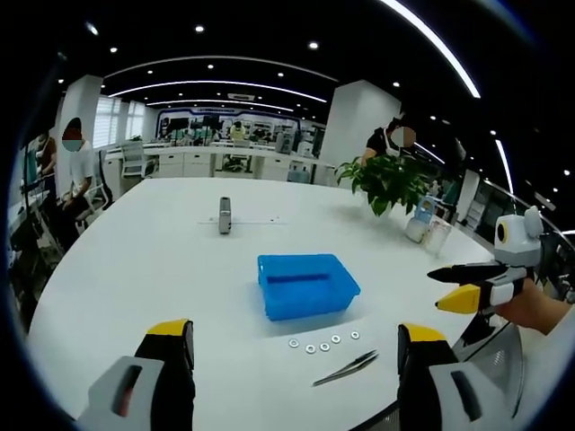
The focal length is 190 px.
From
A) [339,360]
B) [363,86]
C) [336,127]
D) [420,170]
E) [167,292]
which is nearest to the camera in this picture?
[339,360]

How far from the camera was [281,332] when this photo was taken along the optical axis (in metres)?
0.269

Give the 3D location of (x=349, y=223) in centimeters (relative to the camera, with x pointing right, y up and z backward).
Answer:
(20.8, 3.4, -73.6)

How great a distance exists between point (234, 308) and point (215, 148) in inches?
110.16

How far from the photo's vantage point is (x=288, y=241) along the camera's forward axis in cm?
52.6

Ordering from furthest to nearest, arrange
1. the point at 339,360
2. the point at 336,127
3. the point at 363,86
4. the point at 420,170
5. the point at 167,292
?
1. the point at 336,127
2. the point at 363,86
3. the point at 420,170
4. the point at 167,292
5. the point at 339,360

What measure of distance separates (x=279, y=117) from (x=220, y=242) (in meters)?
5.231

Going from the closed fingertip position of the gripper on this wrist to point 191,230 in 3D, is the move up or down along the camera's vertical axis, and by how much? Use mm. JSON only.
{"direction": "up", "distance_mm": 62}

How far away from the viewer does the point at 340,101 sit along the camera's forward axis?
2699 mm

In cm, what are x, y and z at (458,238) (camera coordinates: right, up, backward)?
(112.8, -4.7, -96.3)

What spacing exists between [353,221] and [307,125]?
499.8 cm

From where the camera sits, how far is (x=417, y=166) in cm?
63.5

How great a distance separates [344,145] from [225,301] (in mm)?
3044

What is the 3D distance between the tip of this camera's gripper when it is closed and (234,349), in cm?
18.1

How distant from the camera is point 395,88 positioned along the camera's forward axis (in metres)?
2.213

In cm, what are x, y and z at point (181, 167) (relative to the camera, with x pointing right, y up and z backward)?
(-154.4, 86.1, -208.8)

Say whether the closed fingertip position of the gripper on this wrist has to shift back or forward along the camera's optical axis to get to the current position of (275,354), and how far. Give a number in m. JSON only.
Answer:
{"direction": "forward", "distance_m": 0.117}

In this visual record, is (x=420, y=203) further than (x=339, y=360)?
Yes

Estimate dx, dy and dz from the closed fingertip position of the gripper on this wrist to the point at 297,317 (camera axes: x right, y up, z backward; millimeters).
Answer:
(-2, -87, -182)

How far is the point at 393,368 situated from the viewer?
22.0 centimetres

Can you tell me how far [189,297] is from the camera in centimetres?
28.4

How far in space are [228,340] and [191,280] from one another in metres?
0.150

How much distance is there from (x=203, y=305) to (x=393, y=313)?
1.233 ft

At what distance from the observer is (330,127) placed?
3.027 m

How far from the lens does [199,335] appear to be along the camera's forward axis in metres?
0.227

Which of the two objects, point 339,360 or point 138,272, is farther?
point 138,272
